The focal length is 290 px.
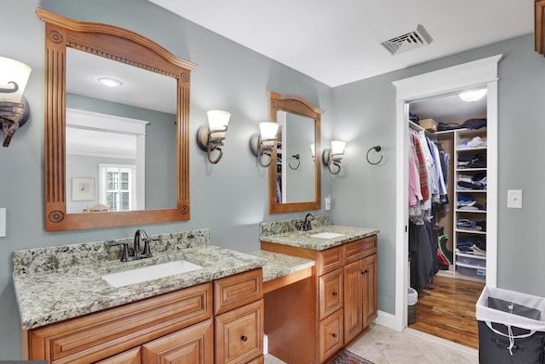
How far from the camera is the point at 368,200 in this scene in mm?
2874

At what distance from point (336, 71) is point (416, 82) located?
0.73 m

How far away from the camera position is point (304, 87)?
9.25 feet

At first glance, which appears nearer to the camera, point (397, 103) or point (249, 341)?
point (249, 341)

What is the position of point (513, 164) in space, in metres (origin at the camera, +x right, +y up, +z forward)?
(1.79, 0.13, 2.07)

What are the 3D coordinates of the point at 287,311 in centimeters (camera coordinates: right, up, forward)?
(11, -99, 218)

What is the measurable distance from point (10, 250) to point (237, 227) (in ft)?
4.10

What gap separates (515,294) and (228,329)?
2037mm

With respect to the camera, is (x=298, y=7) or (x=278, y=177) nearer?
(x=298, y=7)

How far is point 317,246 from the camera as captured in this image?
6.50ft

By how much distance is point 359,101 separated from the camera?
2.95m

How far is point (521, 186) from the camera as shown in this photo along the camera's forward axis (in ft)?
6.68

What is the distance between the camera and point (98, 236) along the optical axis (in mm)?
1543

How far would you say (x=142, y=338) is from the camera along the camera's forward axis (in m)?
1.13

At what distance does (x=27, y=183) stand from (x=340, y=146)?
2438 mm

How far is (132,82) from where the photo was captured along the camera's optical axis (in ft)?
5.56

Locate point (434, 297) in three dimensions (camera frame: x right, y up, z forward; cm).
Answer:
(192, -138, 334)

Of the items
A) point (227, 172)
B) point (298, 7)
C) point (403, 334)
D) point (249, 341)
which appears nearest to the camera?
point (249, 341)

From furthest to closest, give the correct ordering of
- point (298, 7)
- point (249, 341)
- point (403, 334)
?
point (403, 334) → point (298, 7) → point (249, 341)

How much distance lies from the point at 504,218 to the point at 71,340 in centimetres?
268

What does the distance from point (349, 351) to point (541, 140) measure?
2.12 m

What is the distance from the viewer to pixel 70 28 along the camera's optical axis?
1457 millimetres

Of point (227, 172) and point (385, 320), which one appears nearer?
point (227, 172)
